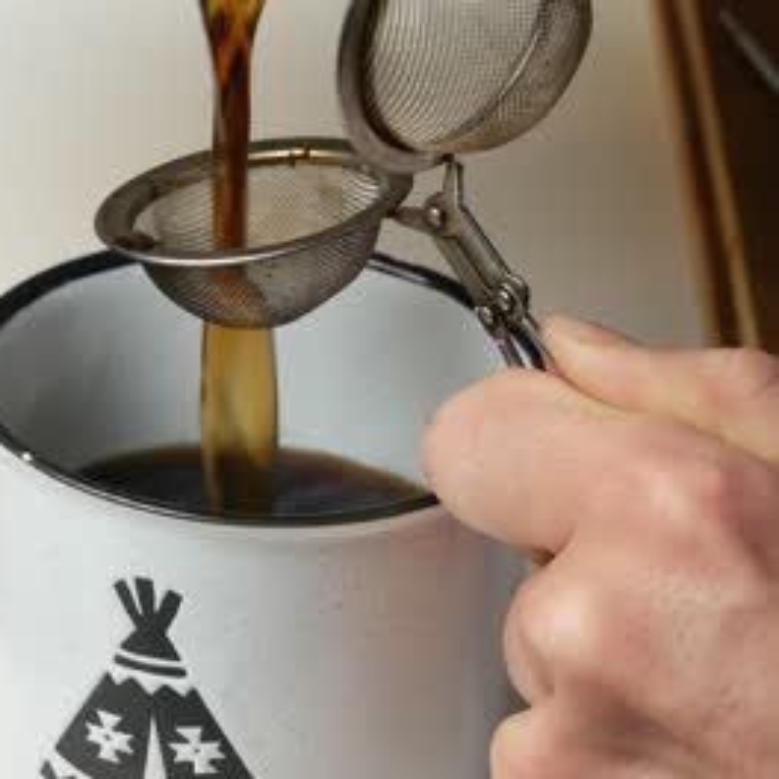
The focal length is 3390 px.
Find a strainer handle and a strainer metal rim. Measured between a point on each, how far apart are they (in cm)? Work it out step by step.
Strainer handle: pixel (479, 269), depth ≈ 48.1 cm
Strainer metal rim: pixel (199, 169), depth ≈ 51.2 cm
Gap in the image plane ≈ 4.2 cm
Depth gap = 51.2 - 48.1 = 3.1 cm
Straight-line distance = sqrt(gap in the image plane^2 + depth gap^2) = sqrt(4.2^2 + 3.1^2) = 5.2 cm
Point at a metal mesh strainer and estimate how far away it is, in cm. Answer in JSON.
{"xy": [281, 231], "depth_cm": 51.4}
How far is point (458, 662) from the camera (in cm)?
47.0
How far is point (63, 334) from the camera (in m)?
0.506
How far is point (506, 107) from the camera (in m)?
0.496
